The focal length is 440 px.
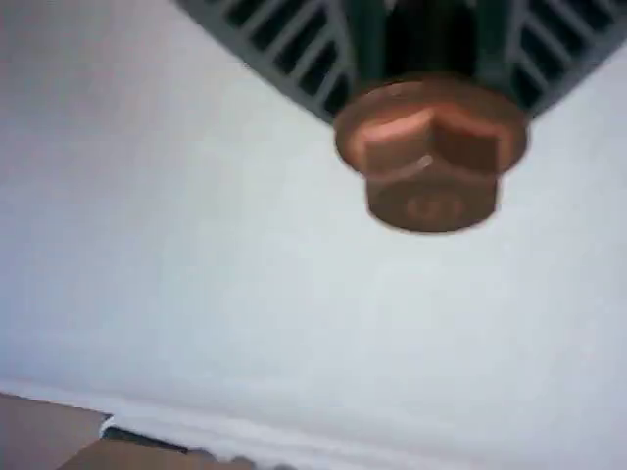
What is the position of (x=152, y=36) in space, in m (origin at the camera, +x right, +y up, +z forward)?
(-0.091, 0.116, 0.270)

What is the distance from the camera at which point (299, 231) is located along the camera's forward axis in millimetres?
279

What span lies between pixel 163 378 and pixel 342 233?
0.14 metres

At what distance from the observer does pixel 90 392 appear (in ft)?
0.77

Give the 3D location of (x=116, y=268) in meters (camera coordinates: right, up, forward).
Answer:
(-0.104, -0.022, 0.248)

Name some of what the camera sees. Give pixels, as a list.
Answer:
- bolt (431, 157)

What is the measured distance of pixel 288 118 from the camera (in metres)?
0.29

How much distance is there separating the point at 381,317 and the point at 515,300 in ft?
0.33

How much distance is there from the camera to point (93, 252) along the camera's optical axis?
0.809 ft

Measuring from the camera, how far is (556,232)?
31.1cm

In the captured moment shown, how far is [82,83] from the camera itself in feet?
0.85

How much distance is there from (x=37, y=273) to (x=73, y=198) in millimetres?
44

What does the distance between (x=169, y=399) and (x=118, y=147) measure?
0.15 m

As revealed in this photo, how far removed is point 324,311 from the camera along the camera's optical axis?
27.4 cm

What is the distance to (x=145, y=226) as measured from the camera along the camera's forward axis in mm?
256
